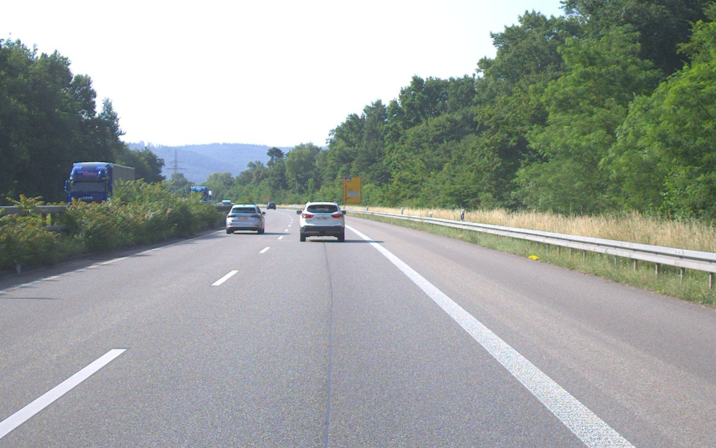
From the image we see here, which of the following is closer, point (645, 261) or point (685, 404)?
point (685, 404)

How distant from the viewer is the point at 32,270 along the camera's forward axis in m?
30.9

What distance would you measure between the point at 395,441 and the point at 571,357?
18.8 ft

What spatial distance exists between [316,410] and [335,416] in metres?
0.24

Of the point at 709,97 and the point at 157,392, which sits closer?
the point at 157,392

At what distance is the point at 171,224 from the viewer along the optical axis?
56.6 metres

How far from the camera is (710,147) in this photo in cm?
5335

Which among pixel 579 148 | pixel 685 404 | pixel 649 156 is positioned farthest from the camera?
pixel 579 148

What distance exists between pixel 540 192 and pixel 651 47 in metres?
8.96

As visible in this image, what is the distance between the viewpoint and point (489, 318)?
65.5 ft

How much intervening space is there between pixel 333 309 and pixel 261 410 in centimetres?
1032

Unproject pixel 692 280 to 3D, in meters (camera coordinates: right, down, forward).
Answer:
(5.65, 0.96, 25.10)

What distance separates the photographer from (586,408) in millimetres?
11298

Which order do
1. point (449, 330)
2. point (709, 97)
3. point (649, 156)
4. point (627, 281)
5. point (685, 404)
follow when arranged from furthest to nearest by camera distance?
point (649, 156), point (709, 97), point (627, 281), point (449, 330), point (685, 404)

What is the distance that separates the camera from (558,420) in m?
10.7

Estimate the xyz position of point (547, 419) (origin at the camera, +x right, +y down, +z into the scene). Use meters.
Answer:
(1.36, 1.40, 10.69)

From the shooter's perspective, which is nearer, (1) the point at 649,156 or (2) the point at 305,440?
(2) the point at 305,440

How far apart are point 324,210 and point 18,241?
2792 cm

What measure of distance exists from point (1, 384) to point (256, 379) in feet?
7.06

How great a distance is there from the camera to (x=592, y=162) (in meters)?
66.9

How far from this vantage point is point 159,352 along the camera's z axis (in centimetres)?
1499

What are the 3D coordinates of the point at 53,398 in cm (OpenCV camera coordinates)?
(-236, 134, 1147)

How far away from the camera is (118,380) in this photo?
12.7 meters
